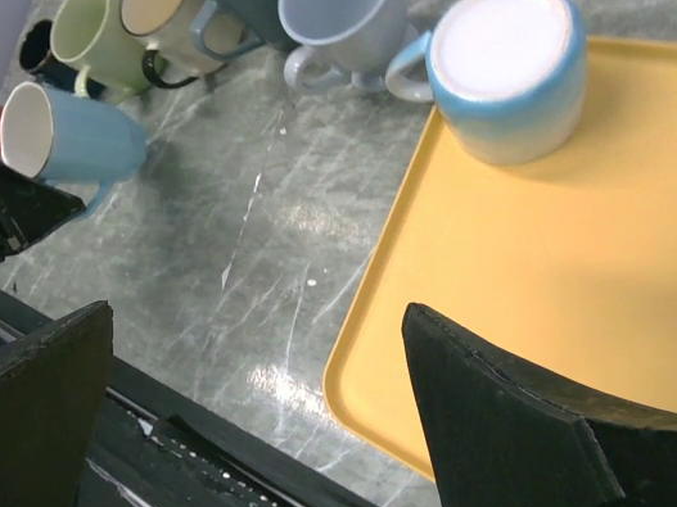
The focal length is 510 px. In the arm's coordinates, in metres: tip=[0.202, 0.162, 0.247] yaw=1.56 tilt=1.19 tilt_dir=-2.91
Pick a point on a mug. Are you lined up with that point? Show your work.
Mug: pixel (504, 55)
Where the gripper would land, going straight down: (453, 353)
Offset right in the image ≈ 0.061 m
Offset up in the image ≈ 0.153 m
Image right, in the arm's axes = (cos(yaw), sin(yaw)) = (cos(1.56), sin(1.56)) = (0.011, 1.000)
Image up, in the arm's axes = (-sin(yaw), cos(yaw)) = (-1.000, 0.011)
Move = offset right * image right + offset up * image up = 0.061 * (0.011, 1.000) + 0.153 * (-1.000, 0.011) = (-0.152, 0.063) m
Target = tip + move = (0.202, 0.162) + (-0.152, 0.063) = (0.050, 0.225) m
Length of the move = sqrt((-0.152)^2 + 0.063^2) = 0.165 m
Lined up (within 0.02 m)? 0.165 >= 0.02, so no
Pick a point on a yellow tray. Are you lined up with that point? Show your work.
Yellow tray: pixel (546, 254)
Where the gripper would land, going straight down: (453, 353)
Offset right in the image ≈ 0.063 m
Offset up in the image ≈ 0.061 m
Image right, in the arm's axes = (cos(yaw), sin(yaw)) = (cos(1.56), sin(1.56)) = (0.011, 1.000)
Image up, in the arm's axes = (-sin(yaw), cos(yaw)) = (-1.000, 0.011)
Move = offset right * image right + offset up * image up = 0.063 * (0.011, 1.000) + 0.061 * (-1.000, 0.011) = (-0.060, 0.064) m
Target = tip + move = (0.202, 0.162) + (-0.060, 0.064) = (0.142, 0.226) m
Length of the move = sqrt((-0.060)^2 + 0.064^2) = 0.088 m
Lined up (within 0.02 m)? 0.088 >= 0.02, so no
